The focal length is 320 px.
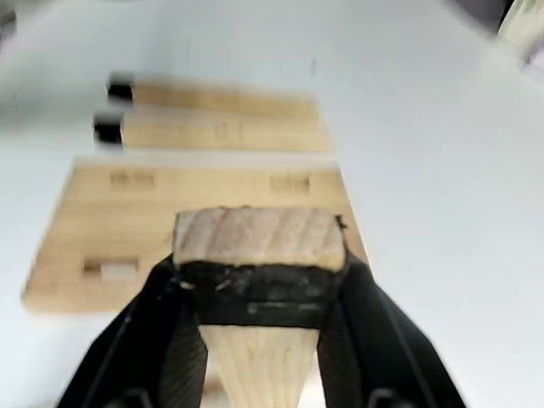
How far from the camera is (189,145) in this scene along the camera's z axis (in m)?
0.328

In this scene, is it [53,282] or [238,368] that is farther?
[53,282]

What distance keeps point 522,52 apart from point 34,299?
793 mm

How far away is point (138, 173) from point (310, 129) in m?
0.181

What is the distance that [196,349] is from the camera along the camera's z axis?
7.3cm

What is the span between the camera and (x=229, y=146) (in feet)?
1.093

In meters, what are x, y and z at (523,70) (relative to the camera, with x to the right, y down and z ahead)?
(0.416, -0.219, 0.548)

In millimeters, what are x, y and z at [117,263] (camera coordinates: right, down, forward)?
(-109, 42, 222)

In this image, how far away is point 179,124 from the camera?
0.338m

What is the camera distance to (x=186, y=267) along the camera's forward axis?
2.49 inches

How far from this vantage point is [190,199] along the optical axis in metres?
0.267

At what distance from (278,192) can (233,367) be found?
20.1 centimetres

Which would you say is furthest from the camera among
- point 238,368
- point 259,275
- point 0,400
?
point 0,400

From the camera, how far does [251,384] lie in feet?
0.318

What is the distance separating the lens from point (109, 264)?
22.1 centimetres

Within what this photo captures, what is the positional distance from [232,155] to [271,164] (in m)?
0.049

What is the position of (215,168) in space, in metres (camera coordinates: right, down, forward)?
(-0.052, -0.032, 0.295)

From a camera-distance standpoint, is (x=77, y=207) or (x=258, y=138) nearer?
(x=77, y=207)

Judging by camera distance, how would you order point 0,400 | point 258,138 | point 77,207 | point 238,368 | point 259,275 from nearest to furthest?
point 259,275 < point 238,368 < point 0,400 < point 77,207 < point 258,138

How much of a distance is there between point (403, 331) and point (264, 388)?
6.1 cm

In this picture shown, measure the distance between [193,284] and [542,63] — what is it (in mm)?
699

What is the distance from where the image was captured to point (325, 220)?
0.232 feet

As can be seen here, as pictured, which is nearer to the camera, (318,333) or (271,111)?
(318,333)
